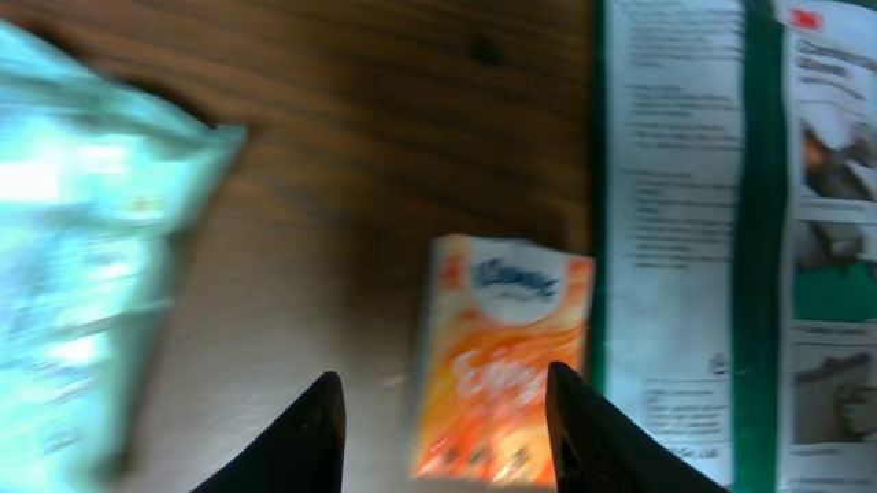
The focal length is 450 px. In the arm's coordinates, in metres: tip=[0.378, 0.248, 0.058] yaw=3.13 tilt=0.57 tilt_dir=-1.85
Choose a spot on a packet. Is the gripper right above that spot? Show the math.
Packet: at (510, 286)
Where the gripper would land: (404, 362)
Gap right in the picture ≈ 0.031 m
Gap up in the picture ≈ 0.026 m
Picture right, in the arm's axes = (cos(yaw), sin(yaw)) = (cos(3.13), sin(3.13)) = (-1.000, 0.012)
Picture up, in the arm's axes = (-sin(yaw), cos(yaw)) = (-0.012, -1.000)
Move = gap right * picture right + gap up * picture up = 0.031 * (-1.000, 0.012) + 0.026 * (-0.012, -1.000) = (-0.031, -0.026) m
Goal = tip + move = (0.378, 0.248) + (-0.031, -0.026) = (0.347, 0.222) m
Length of the move = sqrt((-0.031)^2 + (-0.026)^2) = 0.040 m
Lined up (within 0.02 m)? 0.040 >= 0.02, so no
